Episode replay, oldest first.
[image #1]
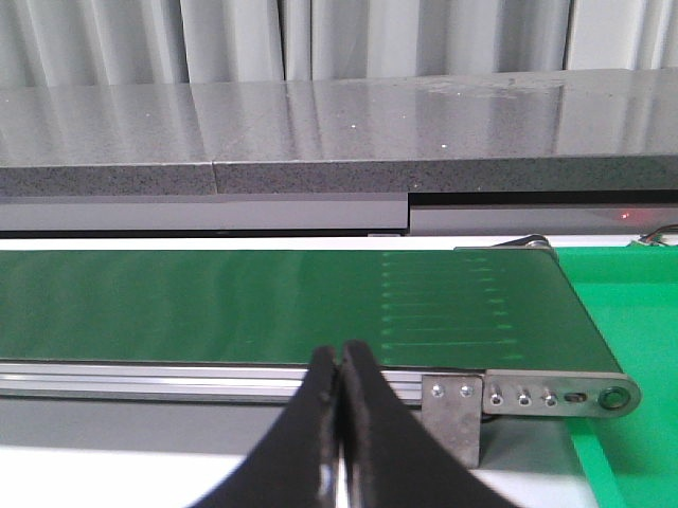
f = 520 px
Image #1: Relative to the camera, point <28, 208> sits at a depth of 648 mm.
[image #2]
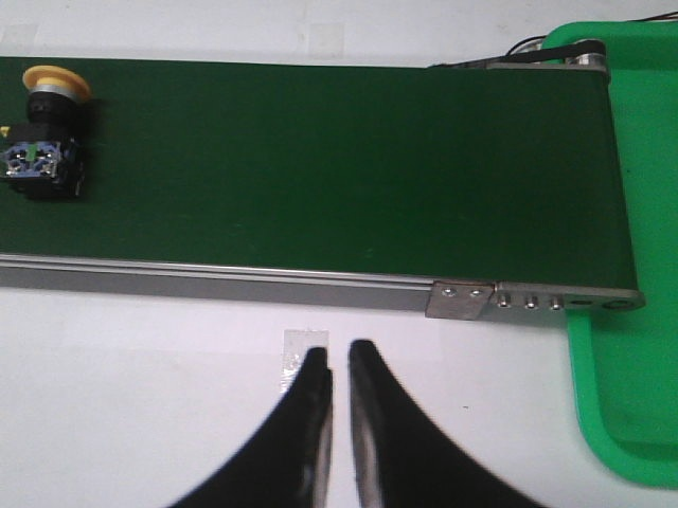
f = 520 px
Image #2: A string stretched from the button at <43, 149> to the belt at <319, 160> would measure 163 mm.
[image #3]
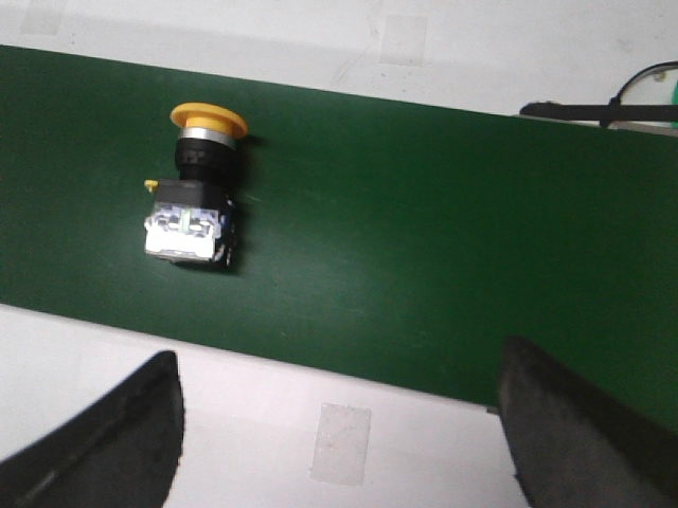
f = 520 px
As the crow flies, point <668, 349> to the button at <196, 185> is 235 mm.
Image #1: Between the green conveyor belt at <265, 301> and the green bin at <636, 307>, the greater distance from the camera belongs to the green bin.
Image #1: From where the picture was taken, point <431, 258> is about 411 mm away.
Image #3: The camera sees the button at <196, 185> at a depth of 252 mm.
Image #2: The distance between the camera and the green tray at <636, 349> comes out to 338 mm.
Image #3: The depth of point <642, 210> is 263 mm.
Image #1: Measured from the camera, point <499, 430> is 343 mm away.
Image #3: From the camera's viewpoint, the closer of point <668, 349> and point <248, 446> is point <668, 349>.
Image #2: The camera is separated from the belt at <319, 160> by 328 mm.
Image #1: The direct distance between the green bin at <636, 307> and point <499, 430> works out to 203 mm.
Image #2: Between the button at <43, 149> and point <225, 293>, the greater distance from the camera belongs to point <225, 293>.
